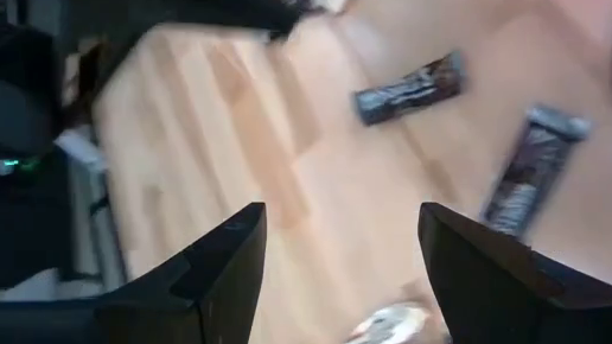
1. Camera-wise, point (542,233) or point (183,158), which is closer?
point (542,233)
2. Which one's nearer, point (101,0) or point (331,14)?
point (101,0)
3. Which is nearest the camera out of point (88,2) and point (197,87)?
point (88,2)
